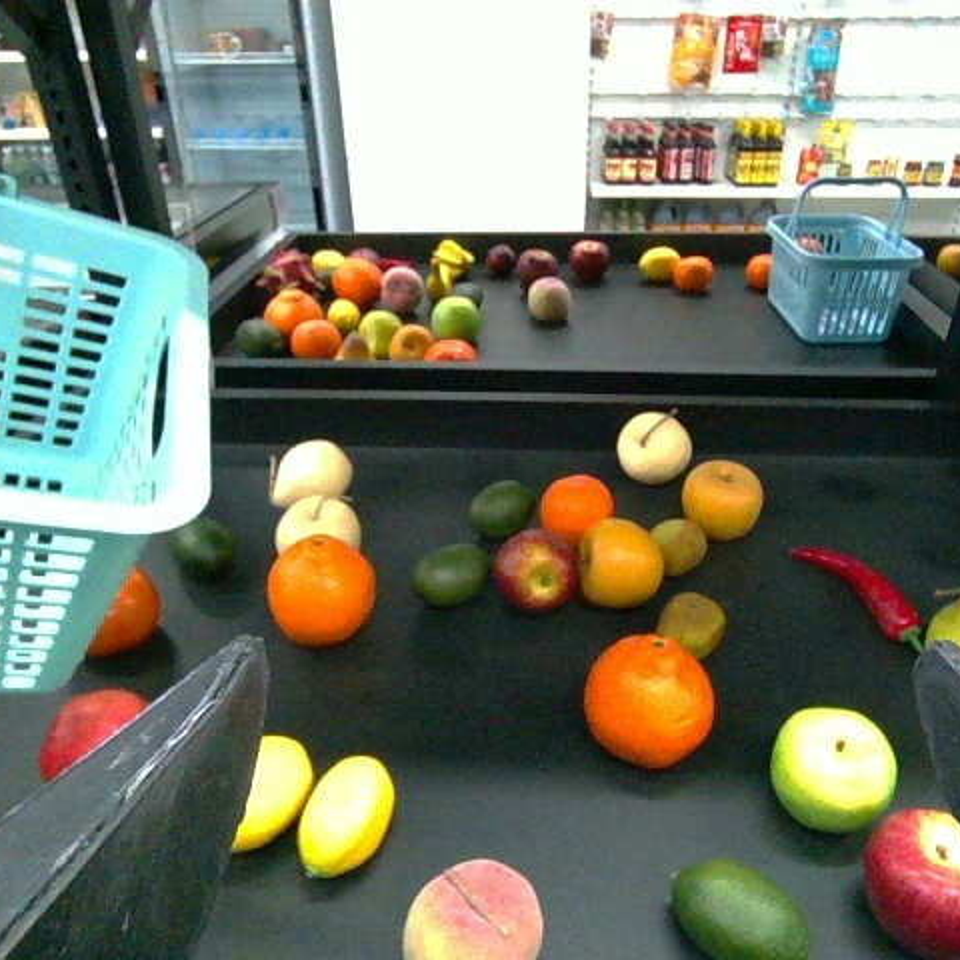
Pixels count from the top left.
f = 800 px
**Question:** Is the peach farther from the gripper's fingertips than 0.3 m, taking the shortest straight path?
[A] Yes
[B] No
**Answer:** A

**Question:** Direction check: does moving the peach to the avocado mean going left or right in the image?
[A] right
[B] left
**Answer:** A

